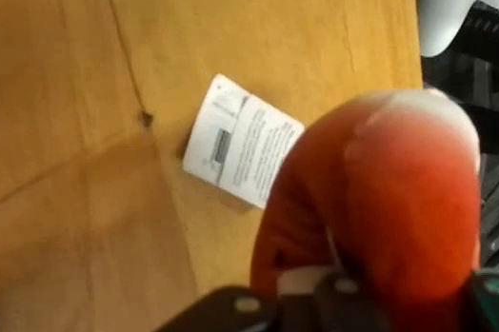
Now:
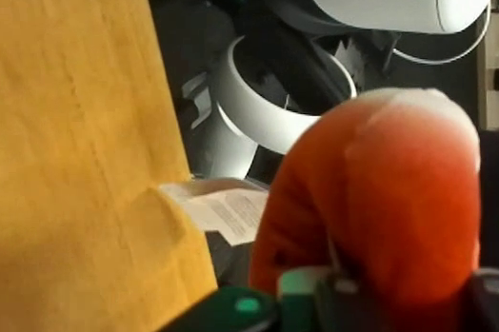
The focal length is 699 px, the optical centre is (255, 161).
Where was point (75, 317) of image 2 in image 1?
[299, 105]
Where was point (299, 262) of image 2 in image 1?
on the gripper
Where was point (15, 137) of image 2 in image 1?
out of view
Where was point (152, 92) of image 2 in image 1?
out of view
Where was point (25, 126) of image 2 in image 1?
out of view
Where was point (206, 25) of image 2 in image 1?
out of view
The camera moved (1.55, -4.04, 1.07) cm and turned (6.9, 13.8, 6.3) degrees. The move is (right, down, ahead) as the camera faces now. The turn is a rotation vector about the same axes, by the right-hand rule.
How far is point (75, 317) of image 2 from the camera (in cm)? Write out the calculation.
In image 1: (299, 105)
Lens distortion: small
Without the rotation = (299, 105) rotated by (-6.9, -13.8, -6.3) degrees = (128, 194)
Disparity in y = 194 - 317 = -123 px
Pixels from centre = 194 - 161 = 33 px
Depth = (focal length * move down - pixels from centre * move ahead) / disparity = (699 * (-4.04) - 33 * 1.07) / (-123) = (-2823.96 - 35.31) / (-123) = -2859.27 / (-123) = 23.2 cm
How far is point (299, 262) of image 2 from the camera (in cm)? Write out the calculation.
In image 1: it moves with the camera, so can't triangulate
Depth ~ 15.5 cm
